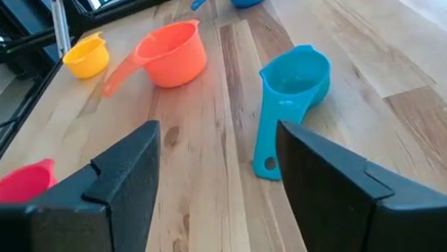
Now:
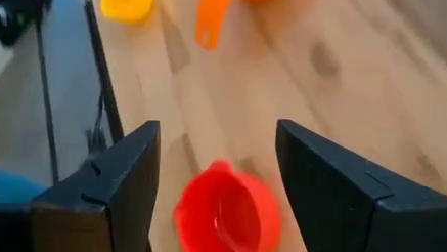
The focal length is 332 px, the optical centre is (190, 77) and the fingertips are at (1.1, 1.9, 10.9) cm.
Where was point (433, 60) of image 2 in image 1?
[232, 154]
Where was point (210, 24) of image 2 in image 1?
[116, 78]
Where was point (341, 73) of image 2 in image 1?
[176, 147]
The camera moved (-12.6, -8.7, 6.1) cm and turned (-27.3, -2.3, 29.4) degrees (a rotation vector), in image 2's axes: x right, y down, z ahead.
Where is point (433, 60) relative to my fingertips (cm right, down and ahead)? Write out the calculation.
Same point in image 1: (232, 154)
Lens distortion: small
Corrected for the turn = (232, 154) rotated by (27.3, 2.3, -29.4) degrees = (238, -36)
Shift in x = 238 − 433 = -195 px
Pixels from centre = 238 − 190 = 48 px
Depth = (focal length × move right − pixels from centre × move ahead) ÷ shift = (332 × (-12.6) − 48 × 6.1) ÷ (-195) = (-4183.2 − 292.8) ÷ (-195) = -4476 ÷ (-195) = 23.0 cm
Right of the camera = (x − centre x) × depth ÷ focal length = (433 − 190) × 23.0 ÷ 332 = 16.8 cm
Down from the camera = (y − centre y) × depth ÷ focal length = (60 − 77) × 23.0 ÷ 332 = -1.2 cm
From the fingertips = (right, down, depth) − fingertips = (16.8, -1.2, 23.0) − (1.1, 1.9, 10.9) = (15.7, -3.1, 12.1) cm
Between the fingers? no
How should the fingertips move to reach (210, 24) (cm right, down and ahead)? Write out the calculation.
Same point in image 1: (116, 78)
Lens distortion: small
Corrected for the turn = (116, 78) rotated by (27.3, 2.3, -29.4) degrees = (92, -46)
Shift in x = 92 − 210 = -118 px
Pixels from centre = 92 − 190 = -98 px
Depth = (focal length × move right − pixels from centre × move ahead) ÷ shift = (332 × (-12.6) − (-98) × 6.1) ÷ (-118) = (-4183.2 − (-597.8)) ÷ (-118) = -3585.4 ÷ (-118) = 30.4 cm
Right of the camera = (x − centre x) × depth ÷ focal length = (210 − 190) × 30.4 ÷ 332 = 1.8 cm
Down from the camera = (y − centre y) × depth ÷ focal length = (24 − 77) × 30.4 ÷ 332 = -4.9 cm
From the fingertips = (right, down, depth) − fingertips = (1.8, -4.9, 30.4) − (1.1, 1.9, 10.9) = (0.7, -6.8, 19.5) cm
Between the fingers? no
